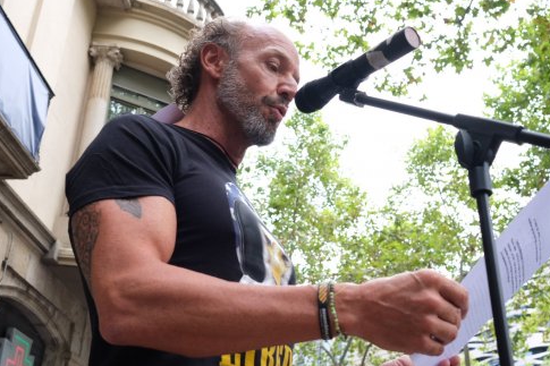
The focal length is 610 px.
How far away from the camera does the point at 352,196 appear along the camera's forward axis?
2092 cm

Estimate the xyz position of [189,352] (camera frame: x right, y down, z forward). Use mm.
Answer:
(-186, 373, 1324)

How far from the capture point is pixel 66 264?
28.1ft

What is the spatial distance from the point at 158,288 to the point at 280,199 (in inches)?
720

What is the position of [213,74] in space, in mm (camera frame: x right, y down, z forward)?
(-237, -421, 2347)

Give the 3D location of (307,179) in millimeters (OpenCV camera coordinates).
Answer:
(1117, -115, 20575)

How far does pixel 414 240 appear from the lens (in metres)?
18.7

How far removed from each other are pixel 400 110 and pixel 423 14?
27.9ft

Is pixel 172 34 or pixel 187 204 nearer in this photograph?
pixel 187 204

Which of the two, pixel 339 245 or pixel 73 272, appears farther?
pixel 339 245

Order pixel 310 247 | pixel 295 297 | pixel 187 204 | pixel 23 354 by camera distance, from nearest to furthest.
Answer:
1. pixel 295 297
2. pixel 187 204
3. pixel 23 354
4. pixel 310 247

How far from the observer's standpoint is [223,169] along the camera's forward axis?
200cm

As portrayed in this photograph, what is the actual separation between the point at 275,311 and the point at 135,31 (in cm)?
1049

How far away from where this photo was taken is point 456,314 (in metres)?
1.23

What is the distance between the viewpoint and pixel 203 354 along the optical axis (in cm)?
133

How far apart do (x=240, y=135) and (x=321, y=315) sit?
103cm

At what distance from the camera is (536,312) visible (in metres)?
17.6

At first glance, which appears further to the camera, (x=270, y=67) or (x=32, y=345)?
(x=32, y=345)

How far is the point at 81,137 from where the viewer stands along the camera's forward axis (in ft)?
32.7

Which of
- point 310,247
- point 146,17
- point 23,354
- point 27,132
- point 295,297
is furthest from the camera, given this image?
point 310,247

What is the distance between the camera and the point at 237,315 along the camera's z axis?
1285 millimetres

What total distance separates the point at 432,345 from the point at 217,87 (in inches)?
53.7

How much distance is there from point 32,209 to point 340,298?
7686 mm
